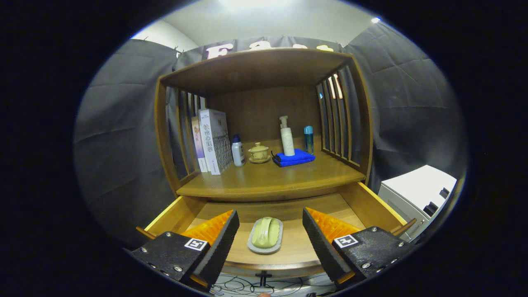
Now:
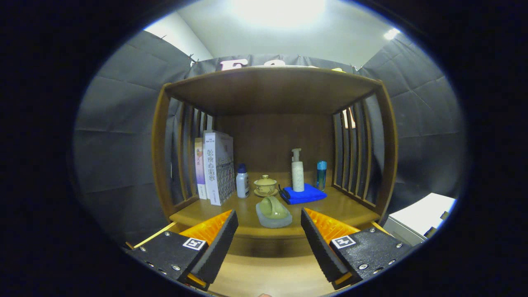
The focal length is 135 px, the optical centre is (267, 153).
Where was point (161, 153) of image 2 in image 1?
[164, 132]
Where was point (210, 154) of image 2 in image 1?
[206, 128]
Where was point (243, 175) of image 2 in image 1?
[237, 144]
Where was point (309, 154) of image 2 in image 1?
[296, 121]
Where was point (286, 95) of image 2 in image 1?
[267, 71]
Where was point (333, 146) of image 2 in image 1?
[319, 114]
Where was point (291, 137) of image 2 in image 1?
[278, 107]
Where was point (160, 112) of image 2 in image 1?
[159, 99]
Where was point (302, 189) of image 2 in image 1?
[292, 153]
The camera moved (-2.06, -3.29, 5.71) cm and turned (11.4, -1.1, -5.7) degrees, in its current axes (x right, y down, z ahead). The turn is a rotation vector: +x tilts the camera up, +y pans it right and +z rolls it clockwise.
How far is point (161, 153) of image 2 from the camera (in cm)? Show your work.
Match in image 1: (164, 132)
Lens distortion: too large to triangulate
Depth by eye ≈ 24.5 cm
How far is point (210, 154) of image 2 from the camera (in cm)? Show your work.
Match in image 1: (206, 128)
Lens distortion: too large to triangulate
Depth by eye ≈ 35.9 cm
